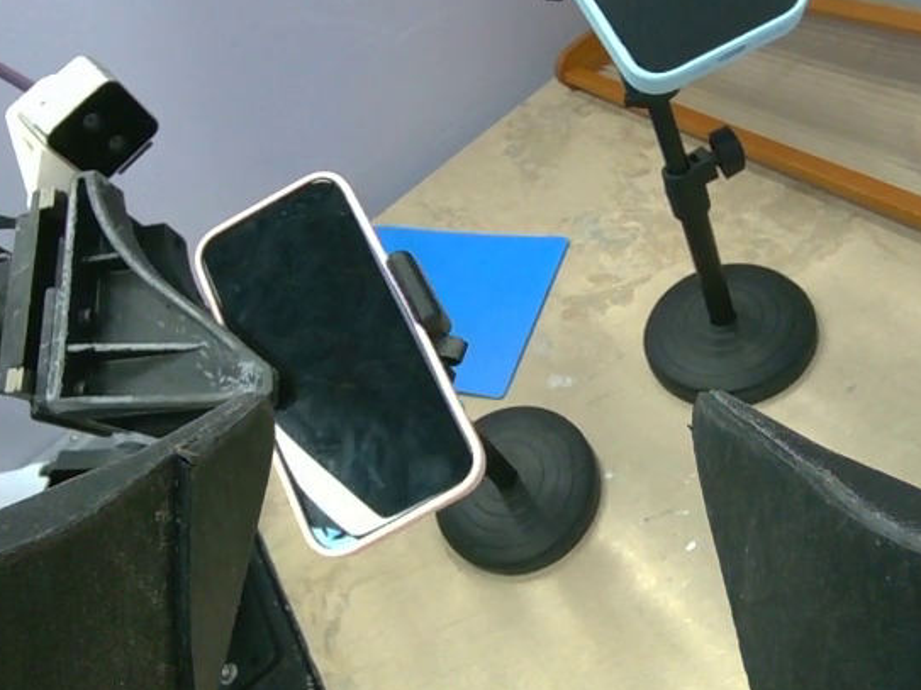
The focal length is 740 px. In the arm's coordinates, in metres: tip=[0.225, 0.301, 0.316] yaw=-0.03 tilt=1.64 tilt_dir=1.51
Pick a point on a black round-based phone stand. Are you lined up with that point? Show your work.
Black round-based phone stand: at (521, 489)
Going straight down, the gripper lands: below the picture
Offset right in the picture ~ -0.101 m
Offset up in the picture ~ 0.159 m
Picture right, in the arm's axes = (cos(yaw), sin(yaw)) = (cos(-0.03), sin(-0.03)) = (1.000, -0.030)
Picture up, in the arm's axes = (-sin(yaw), cos(yaw)) = (0.030, 1.000)
Move = offset right * picture right + offset up * picture up = -0.101 * (1.000, -0.030) + 0.159 * (0.030, 1.000) = (-0.096, 0.162) m
New position = tip + move = (0.225, 0.301) + (-0.096, 0.162) = (0.129, 0.463) m
Length of the move = sqrt((-0.096)**2 + 0.162**2) = 0.188 m
Lined up (within 0.02 m)? 0.188 >= 0.02, so no
